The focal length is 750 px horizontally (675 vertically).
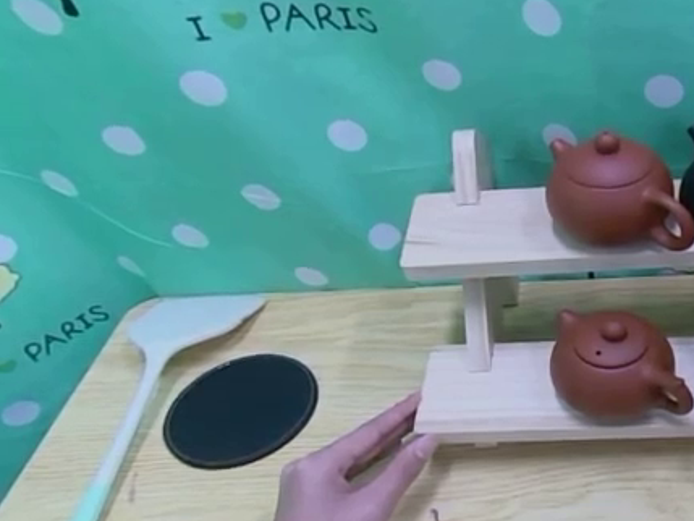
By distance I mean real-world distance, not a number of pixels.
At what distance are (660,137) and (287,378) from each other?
0.349 m

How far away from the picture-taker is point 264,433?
0.589m

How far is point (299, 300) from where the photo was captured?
69.8 cm

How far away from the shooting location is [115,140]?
2.032 ft

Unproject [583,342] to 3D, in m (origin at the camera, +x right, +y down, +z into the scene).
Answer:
(0.137, 0.055, 0.437)

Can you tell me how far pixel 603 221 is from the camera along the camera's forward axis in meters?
0.433

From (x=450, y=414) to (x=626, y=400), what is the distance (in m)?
0.119

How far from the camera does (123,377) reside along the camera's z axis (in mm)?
683

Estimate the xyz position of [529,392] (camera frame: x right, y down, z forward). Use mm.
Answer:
(115, 96, 485)

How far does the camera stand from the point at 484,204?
0.513m

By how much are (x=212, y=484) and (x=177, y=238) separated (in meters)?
0.227

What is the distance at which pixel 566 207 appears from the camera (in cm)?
44.3

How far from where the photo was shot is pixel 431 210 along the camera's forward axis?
0.526 meters

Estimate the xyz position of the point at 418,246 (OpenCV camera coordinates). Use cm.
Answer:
(4.5, -1.1, 50.3)

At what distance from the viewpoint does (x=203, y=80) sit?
1.826 feet
